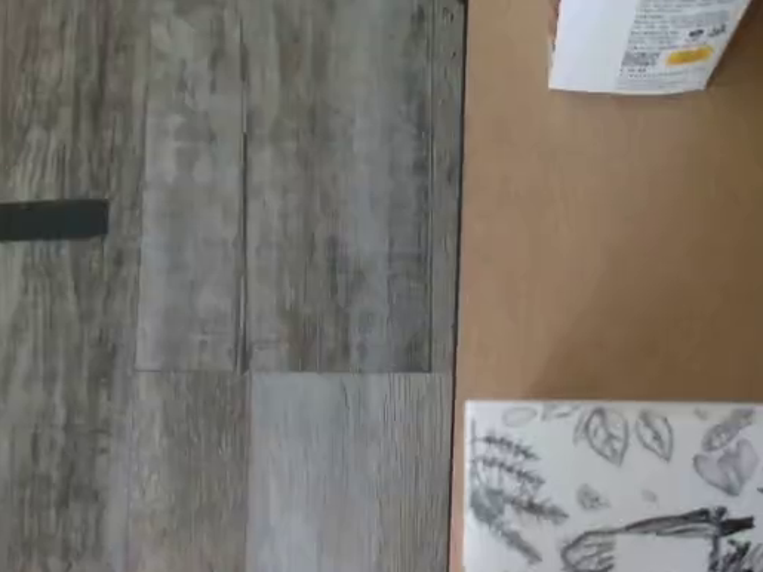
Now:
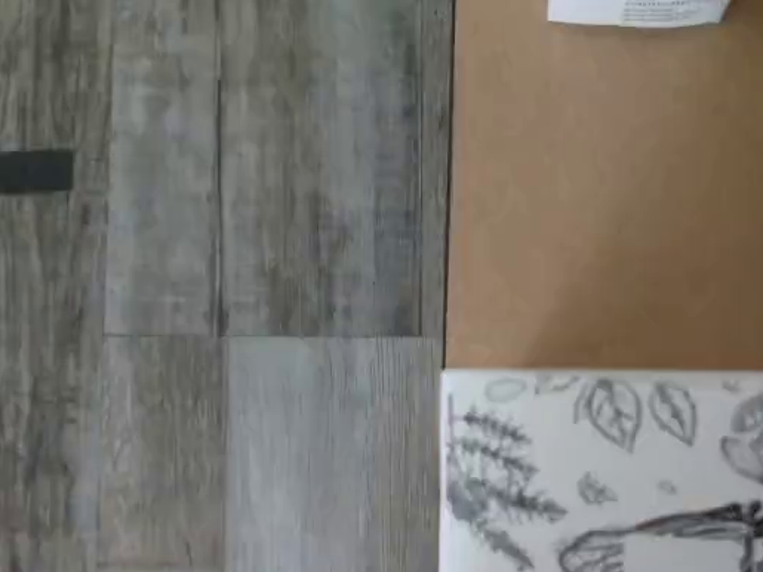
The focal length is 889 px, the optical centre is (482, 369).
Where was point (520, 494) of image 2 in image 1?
[530, 501]
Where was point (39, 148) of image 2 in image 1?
[76, 197]
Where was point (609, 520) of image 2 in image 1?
[603, 523]
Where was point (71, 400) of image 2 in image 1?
[103, 432]
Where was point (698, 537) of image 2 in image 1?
[674, 535]
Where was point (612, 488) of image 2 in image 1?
[605, 496]
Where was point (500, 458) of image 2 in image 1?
[514, 472]
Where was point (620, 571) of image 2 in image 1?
[611, 563]
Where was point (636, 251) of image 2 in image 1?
[629, 294]
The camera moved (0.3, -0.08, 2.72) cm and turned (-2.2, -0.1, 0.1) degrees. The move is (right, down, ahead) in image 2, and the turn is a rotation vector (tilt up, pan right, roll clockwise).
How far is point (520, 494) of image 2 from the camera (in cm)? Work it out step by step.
Match in image 1: (530, 501)
Lens distortion: small
Corrected for the turn = (530, 501) rotated by (2.2, 0.1, -0.1) degrees = (532, 466)
Parallax in y = 466 - 494 = -28 px
Pixels from centre = 466 - 369 = 97 px
Depth = (focal length * move down - pixels from centre * move ahead) / parallax = (889 * (-0.08) - 97 * 2.72) / (-28) = (-71.12 - 263.84) / (-28) = -334.96 / (-28) = 12.0 cm
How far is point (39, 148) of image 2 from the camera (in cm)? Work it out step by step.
Match in image 1: (76, 197)
Lens distortion: small
Corrected for the turn = (76, 197) rotated by (2.2, 0.1, -0.1) degrees = (74, 162)
Parallax in x = 74 - 39 = 35 px
Pixels from centre = 74 - 482 = -408 px
Depth = (focal length * move right - pixels from centre * move ahead) / parallax = (889 * 0.3 - (-408) * 2.72) / 35 = (266.7 - (-1109.76)) / 35 = 1376.46 / 35 = 39.3 cm
